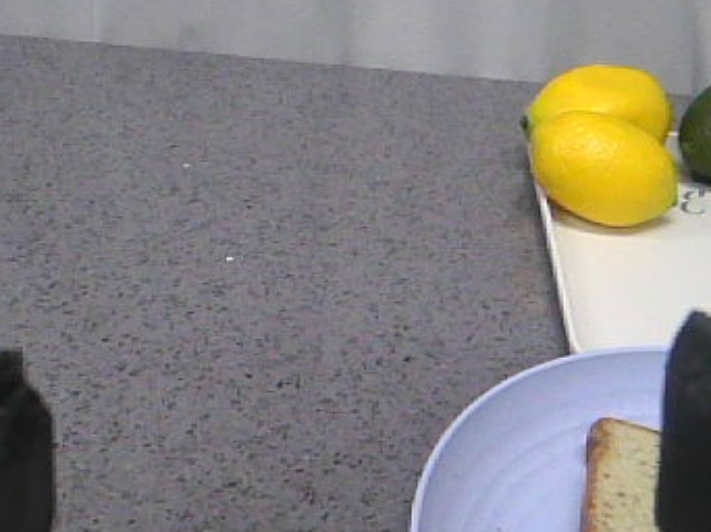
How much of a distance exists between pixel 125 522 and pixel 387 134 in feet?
1.137

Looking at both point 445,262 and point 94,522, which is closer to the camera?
point 94,522

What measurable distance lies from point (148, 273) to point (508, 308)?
0.561 feet

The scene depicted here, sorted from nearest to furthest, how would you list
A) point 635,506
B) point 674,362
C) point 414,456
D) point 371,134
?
point 674,362
point 635,506
point 414,456
point 371,134

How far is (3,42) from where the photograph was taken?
28.71 inches

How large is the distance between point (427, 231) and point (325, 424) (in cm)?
16.4

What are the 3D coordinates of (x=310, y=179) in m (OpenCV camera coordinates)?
(-0.025, -0.049, 0.579)

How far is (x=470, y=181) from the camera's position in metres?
0.588

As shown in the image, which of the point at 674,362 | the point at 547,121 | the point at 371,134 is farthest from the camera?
the point at 371,134

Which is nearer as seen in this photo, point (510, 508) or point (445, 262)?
point (510, 508)

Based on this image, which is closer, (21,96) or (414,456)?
(414,456)

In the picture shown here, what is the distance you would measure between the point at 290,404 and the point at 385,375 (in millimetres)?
44

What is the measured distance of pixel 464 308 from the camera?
478 millimetres

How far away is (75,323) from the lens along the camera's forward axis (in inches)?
17.73

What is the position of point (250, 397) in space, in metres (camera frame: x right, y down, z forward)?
(-0.042, 0.053, 0.414)

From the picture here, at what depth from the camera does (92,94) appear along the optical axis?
660 millimetres

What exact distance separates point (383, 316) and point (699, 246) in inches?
7.35

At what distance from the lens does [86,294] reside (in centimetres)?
46.9

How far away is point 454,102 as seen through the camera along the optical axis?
69.0 cm

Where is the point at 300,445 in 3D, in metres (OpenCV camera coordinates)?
(-0.021, 0.068, 0.391)

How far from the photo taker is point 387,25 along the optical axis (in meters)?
0.719

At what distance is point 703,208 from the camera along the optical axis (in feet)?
1.883

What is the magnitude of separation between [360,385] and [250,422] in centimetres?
5.0
